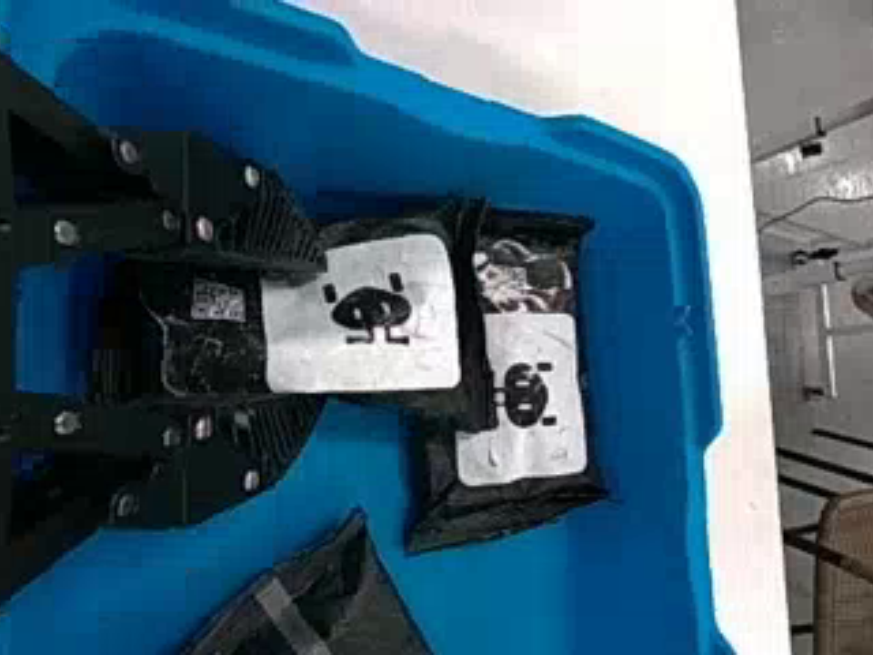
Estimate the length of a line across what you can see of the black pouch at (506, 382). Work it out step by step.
Actual span ≈ 13.1 cm
Opposite edges: (506, 211), (506, 533)
Apparent span = 533 - 211 = 322 px
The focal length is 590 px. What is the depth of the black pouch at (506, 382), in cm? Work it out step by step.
Depth = focal length · actual span / apparent span = 590 · 13.1 / 322 = 24.0 cm
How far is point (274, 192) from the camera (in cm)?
16.0
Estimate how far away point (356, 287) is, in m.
0.188
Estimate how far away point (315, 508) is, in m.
0.209
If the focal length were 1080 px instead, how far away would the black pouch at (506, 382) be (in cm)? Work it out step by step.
Depth = focal length · actual span / apparent span = 1080 · 13.1 / 322 = 43.9 cm
